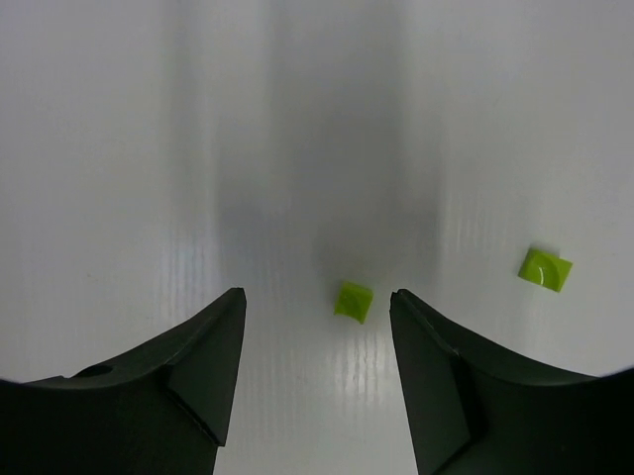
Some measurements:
[request] my fingertips and the tiny yellow-green lego at (542,269), less than 19 centimeters apart? (yes/no)
[reply] yes
